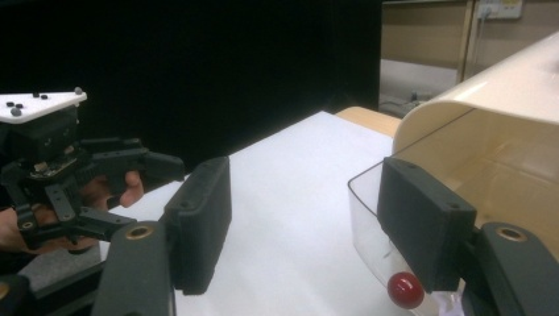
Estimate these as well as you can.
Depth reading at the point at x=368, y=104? Close to 142.4 cm.
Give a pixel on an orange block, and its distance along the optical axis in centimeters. This photo doesn't show any orange block.
